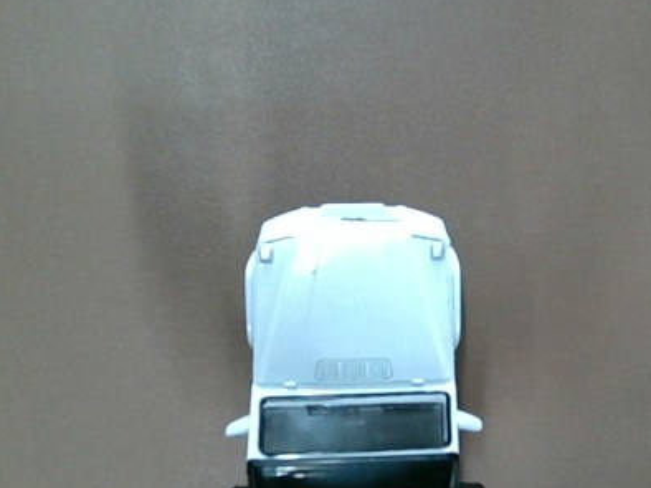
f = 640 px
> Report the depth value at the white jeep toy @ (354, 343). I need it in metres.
Approximately 0.148 m.
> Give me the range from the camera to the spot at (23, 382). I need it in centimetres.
Approximately 18.1 cm.
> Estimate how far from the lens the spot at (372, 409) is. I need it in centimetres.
Approximately 14.2 cm.
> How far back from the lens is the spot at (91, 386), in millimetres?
Approximately 180 mm.
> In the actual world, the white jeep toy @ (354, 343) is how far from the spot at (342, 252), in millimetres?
Approximately 22 mm.
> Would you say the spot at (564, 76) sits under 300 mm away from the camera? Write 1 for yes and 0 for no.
1
